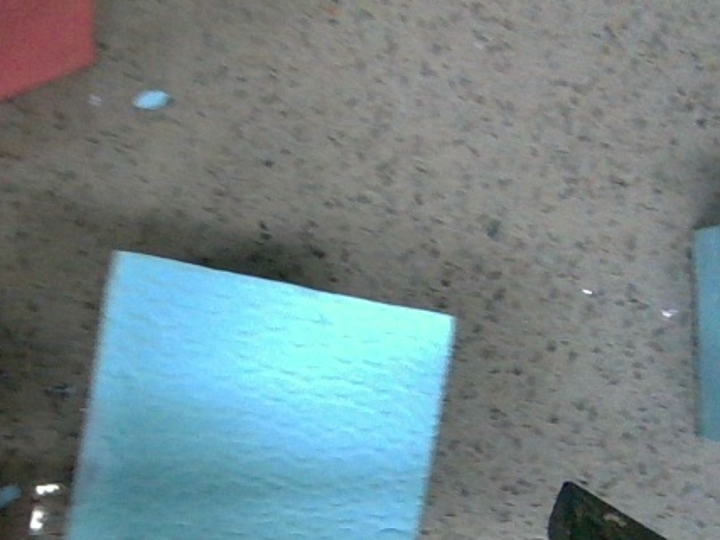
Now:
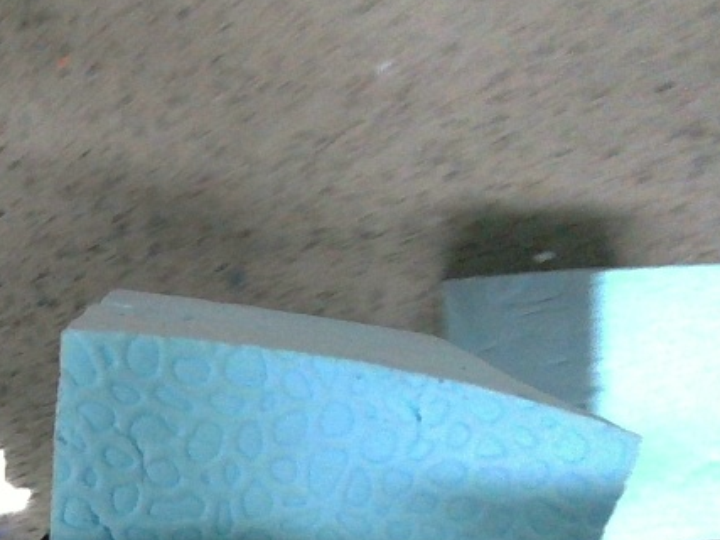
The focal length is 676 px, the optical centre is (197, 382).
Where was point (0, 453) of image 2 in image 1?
hidden
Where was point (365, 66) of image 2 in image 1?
[623, 12]
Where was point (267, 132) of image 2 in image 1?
[527, 81]
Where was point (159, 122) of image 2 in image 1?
[423, 71]
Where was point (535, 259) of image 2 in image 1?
out of view
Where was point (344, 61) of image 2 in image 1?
[603, 8]
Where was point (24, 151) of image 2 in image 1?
[294, 99]
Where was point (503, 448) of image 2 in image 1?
moved
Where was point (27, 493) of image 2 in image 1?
hidden
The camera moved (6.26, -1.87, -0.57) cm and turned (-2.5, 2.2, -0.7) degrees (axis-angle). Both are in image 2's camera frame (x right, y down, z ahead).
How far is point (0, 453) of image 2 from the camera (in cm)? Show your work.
Same point in image 1: hidden, so can't triangulate
Estimated depth ≈ 17.4 cm
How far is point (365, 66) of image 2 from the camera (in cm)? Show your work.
Same point in image 1: (623, 12)
Lens distortion: small
Corrected for the turn = (623, 12) rotated by (2.5, -2.2, 0.7) degrees = (602, -13)
Shift in x = 602 − 365 = 237 px
Pixels from centre = 602 − 197 = 405 px
Depth = (focal length × move right − pixels from centre × move ahead) ÷ shift = (676 × 6.26 − 405 × (-0.57)) ÷ 237 = (4231.76 − (-230.85)) ÷ 237 = 4462.61 ÷ 237 = 18.8 cm
